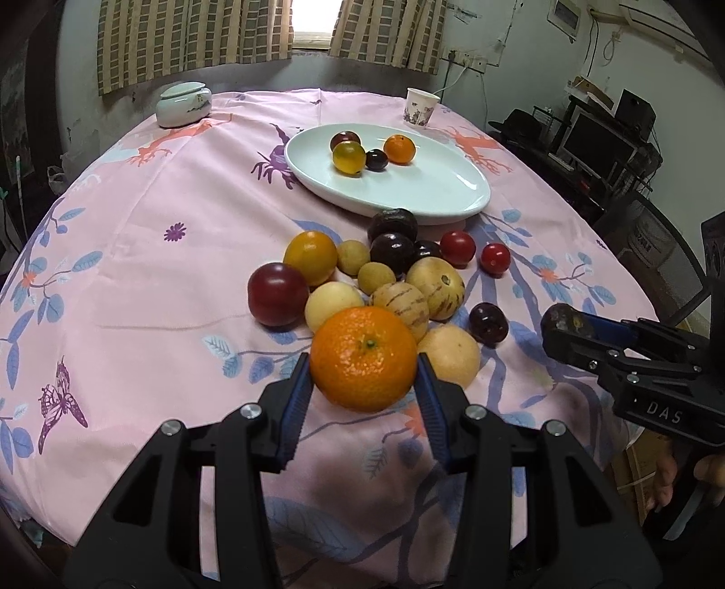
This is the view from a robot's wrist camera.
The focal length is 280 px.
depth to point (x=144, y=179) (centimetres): 27
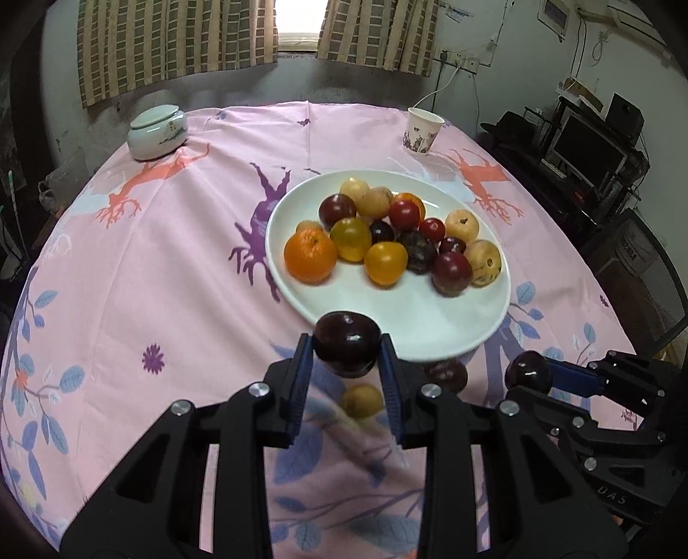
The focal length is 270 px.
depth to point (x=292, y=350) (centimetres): 20
